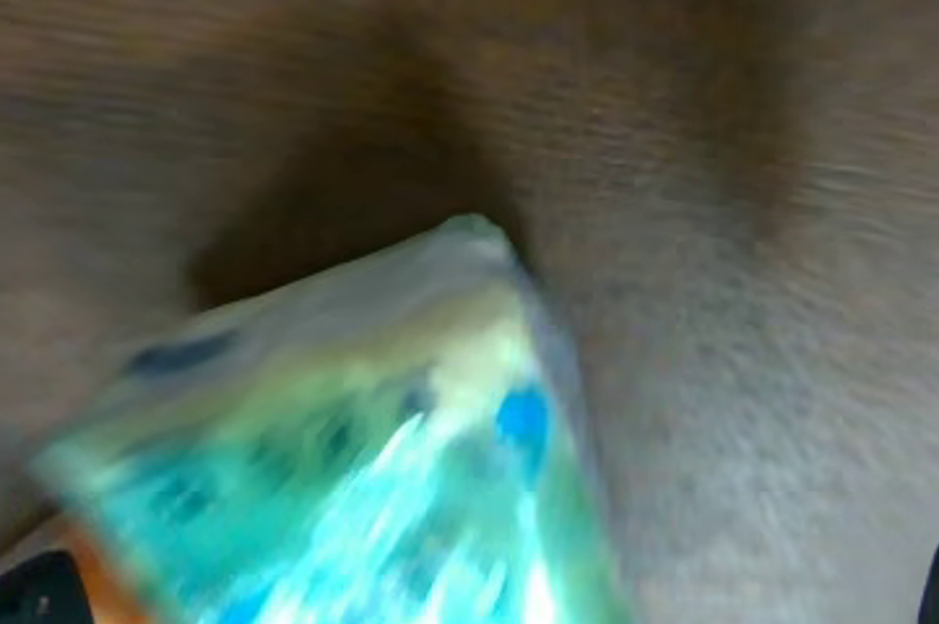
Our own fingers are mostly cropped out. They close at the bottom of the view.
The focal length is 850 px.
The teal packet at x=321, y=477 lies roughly 3 centimetres from the fingertips.
